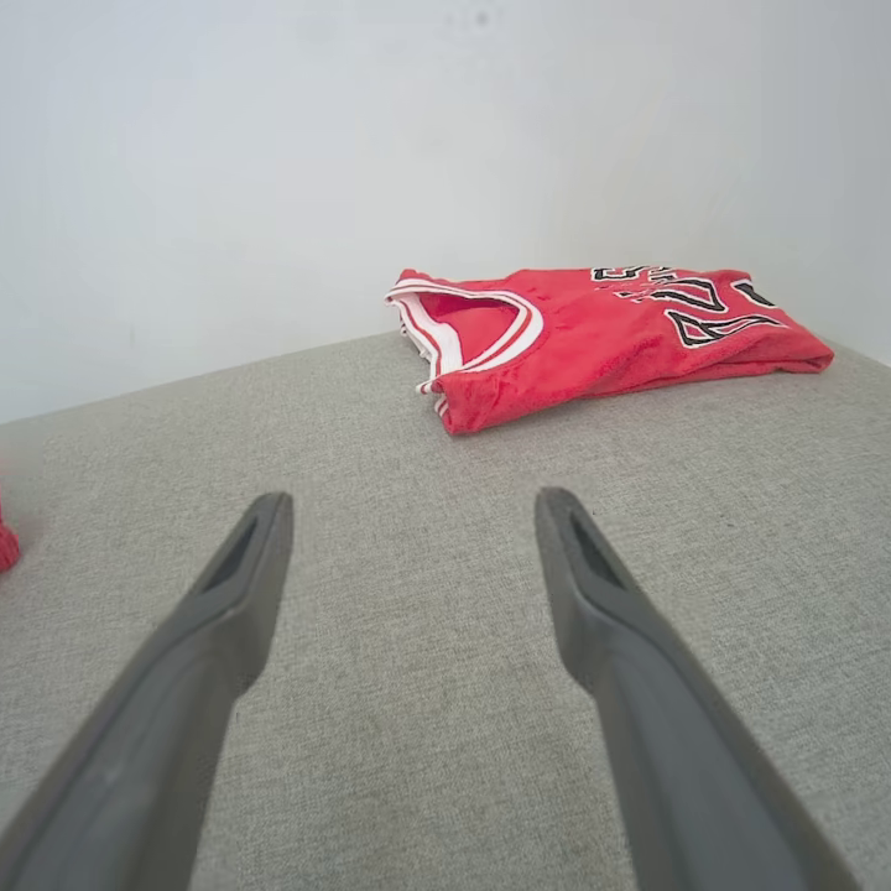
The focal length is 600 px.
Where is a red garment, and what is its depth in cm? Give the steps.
Position in the image: (536, 338)
Edges: (420, 352), (824, 345)
Size in pixels = sqrt((824 - 420)^2 + (352 - 345)^2) = 404 px
Real size: about 22.5 cm
Depth = focal length * real size / size in pixels = 600 * 22.5 / 404 = 33.4 cm
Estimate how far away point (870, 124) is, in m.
0.61
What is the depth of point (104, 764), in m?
0.06
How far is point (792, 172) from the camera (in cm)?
62.3
